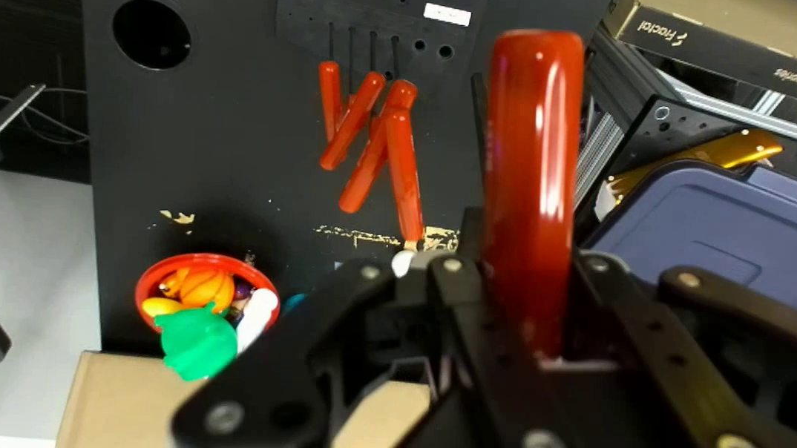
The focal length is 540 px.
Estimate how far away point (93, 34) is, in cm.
53.3
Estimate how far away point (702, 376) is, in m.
0.08
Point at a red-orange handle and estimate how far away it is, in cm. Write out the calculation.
Location: (331, 98)
Endpoints: (328, 61), (334, 134)
Size in the image = sqrt((334 - 328)^2 + (134 - 61)^2) = 73 px
Physical size ≈ 5.1 cm
Distance = focal length * physical size / size in the image = 540 * 5.1 / 73 = 37.7 cm
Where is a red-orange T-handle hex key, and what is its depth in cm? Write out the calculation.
Location: (536, 87)
Endpoints: (485, 190), (572, 195)
Size in the image = sqrt((572 - 485)^2 + (195 - 190)^2) = 87 px
Physical size ≈ 2.0 cm
Distance = focal length * physical size / size in the image = 540 * 2.0 / 87 = 12.4 cm
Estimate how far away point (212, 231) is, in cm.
69.3
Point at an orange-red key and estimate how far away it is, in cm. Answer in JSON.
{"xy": [371, 87], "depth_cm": 34.7}
